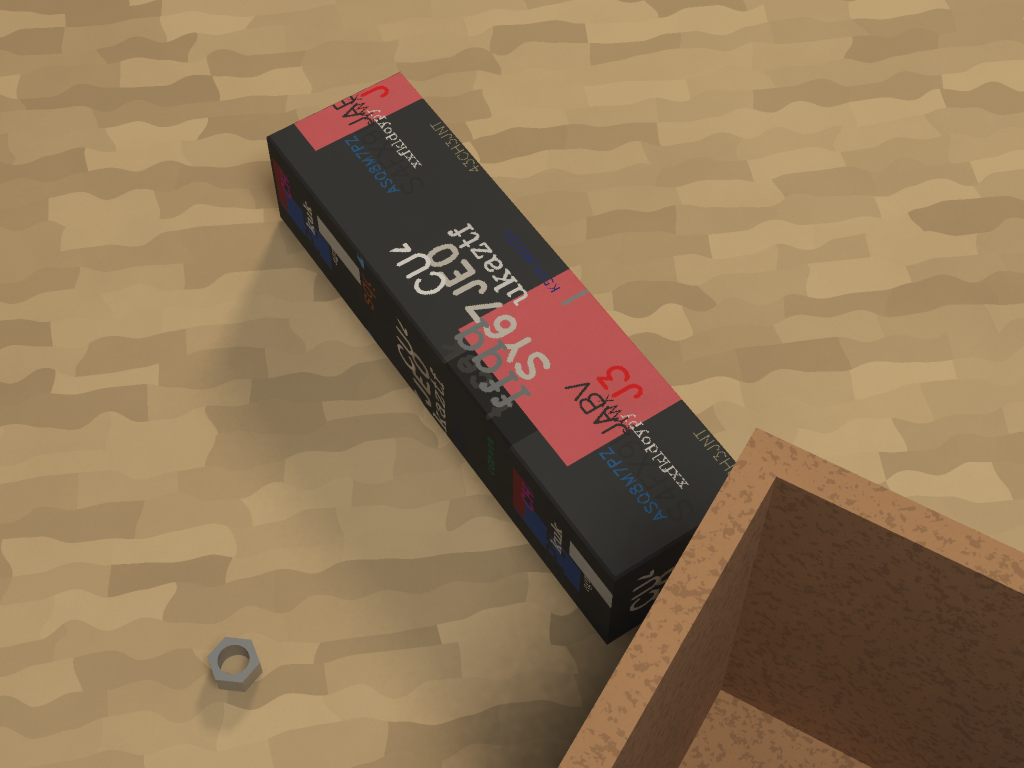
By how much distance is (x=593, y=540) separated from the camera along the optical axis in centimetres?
45.7

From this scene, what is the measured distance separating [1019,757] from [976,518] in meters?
0.10

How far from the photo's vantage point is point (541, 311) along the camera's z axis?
19.59 inches

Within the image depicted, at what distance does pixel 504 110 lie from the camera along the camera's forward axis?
1.948 ft

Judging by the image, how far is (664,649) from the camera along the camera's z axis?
0.35m

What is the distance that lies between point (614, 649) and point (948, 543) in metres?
0.14

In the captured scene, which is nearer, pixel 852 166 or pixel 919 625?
pixel 919 625

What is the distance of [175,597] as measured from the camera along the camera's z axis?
1.618ft

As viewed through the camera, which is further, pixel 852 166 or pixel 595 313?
pixel 852 166

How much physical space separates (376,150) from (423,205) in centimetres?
2.6

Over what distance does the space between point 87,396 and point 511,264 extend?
0.14 meters

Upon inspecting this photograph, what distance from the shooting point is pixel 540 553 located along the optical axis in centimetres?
49.7

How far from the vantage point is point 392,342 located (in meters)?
0.52

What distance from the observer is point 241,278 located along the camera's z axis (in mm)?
555

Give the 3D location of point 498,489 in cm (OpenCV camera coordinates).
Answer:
(-0.4, 3.1, 50.2)

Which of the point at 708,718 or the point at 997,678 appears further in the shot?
the point at 708,718

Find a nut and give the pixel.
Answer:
(228, 651)

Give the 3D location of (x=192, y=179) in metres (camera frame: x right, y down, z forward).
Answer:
(-0.106, -0.068, 0.577)
